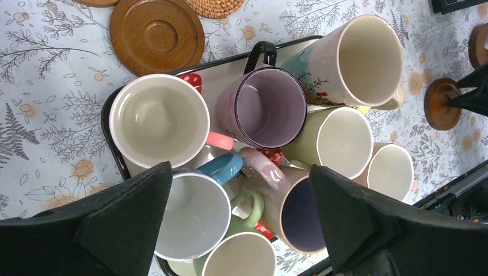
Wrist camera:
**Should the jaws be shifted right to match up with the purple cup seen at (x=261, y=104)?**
Yes

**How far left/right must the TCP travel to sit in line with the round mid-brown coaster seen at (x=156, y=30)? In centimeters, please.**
10.6 centimetres left

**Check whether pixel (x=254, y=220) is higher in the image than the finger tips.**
No

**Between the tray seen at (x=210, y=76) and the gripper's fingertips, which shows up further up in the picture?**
The tray seen at (x=210, y=76)

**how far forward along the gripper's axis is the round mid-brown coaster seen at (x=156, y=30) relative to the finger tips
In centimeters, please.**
Approx. 21.4 centimetres

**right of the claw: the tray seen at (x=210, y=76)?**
No

